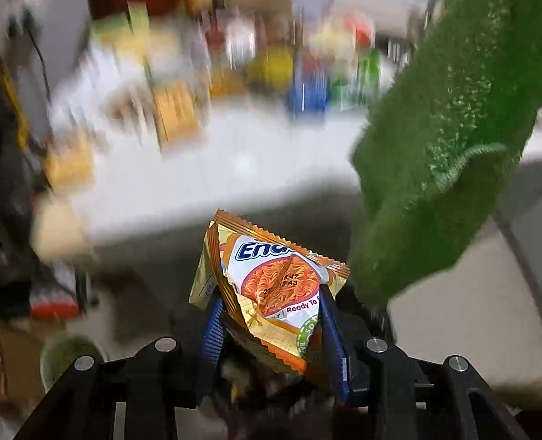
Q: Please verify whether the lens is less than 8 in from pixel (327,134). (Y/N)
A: N.
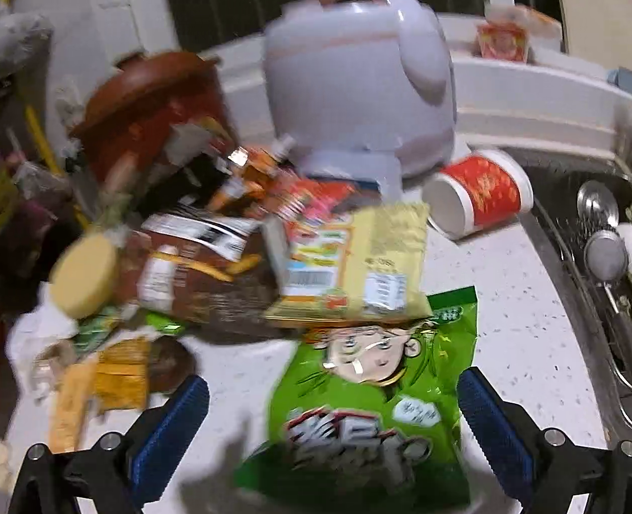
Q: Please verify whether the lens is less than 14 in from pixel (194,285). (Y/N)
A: Y.
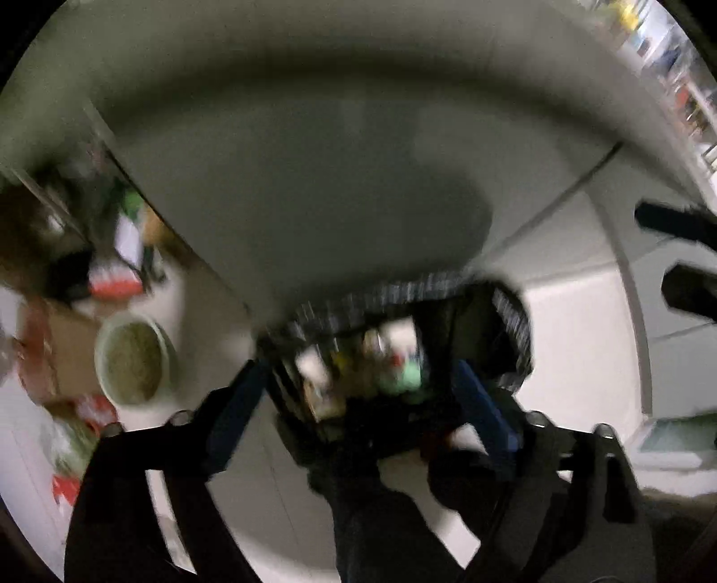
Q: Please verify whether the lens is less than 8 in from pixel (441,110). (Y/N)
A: Y.
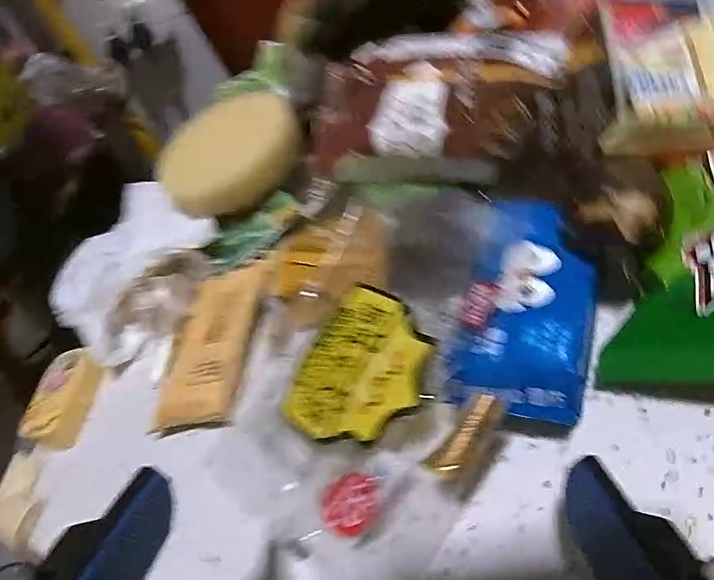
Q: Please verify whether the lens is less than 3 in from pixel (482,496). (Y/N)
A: N.
